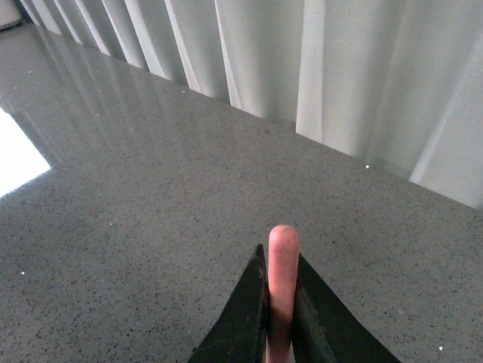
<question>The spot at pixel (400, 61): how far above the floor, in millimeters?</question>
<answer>134</answer>
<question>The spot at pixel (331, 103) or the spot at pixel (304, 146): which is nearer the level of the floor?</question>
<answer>spot at pixel (304, 146)</answer>
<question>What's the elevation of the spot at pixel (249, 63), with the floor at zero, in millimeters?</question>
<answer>106</answer>
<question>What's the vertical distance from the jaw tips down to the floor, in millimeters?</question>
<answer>225</answer>
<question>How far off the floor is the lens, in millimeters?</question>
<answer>312</answer>
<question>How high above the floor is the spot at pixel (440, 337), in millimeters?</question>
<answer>0</answer>
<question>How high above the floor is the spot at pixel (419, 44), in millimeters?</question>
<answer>160</answer>
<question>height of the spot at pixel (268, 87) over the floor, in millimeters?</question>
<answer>58</answer>
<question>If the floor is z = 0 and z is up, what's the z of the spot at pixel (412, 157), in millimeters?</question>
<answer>23</answer>
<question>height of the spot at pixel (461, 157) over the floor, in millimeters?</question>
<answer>65</answer>
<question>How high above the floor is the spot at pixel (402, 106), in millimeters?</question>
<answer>73</answer>
